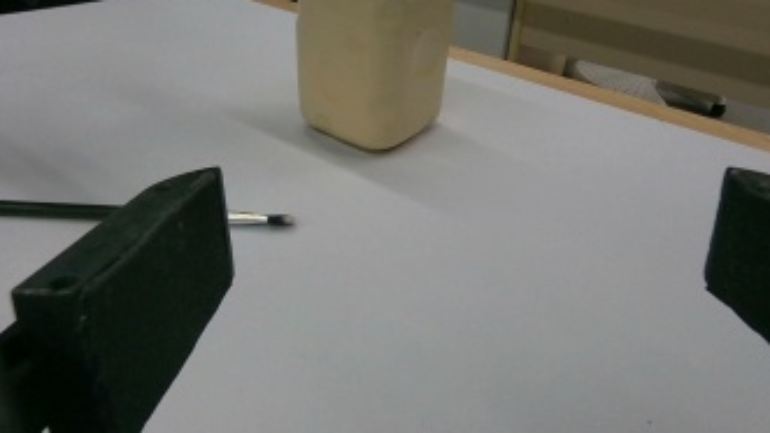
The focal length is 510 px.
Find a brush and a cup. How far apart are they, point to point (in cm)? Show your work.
Brush: at (84, 210), depth ~ 25.5 cm
Cup: at (373, 50), depth ~ 29.2 cm
Offset across the image ~ 16.8 cm
Depth offset = 29.2 - 25.5 = 3.7 cm
Total distance = sqrt(offset across the image**2 + depth offset**2) = sqrt(16.8**2 + 3.7**2) = 17.2 cm
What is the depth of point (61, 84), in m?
0.386
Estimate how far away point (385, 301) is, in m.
0.223
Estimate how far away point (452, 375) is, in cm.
19.2
